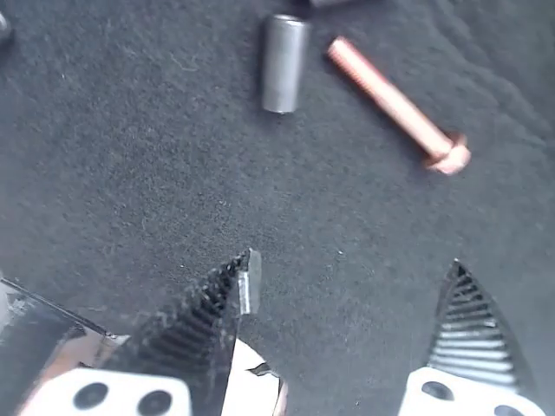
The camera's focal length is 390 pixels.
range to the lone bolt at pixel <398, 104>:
17 cm
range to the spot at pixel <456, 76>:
17 cm
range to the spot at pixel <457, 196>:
20 cm
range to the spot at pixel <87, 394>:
7 cm
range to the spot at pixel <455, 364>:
8 cm
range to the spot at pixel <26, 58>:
18 cm
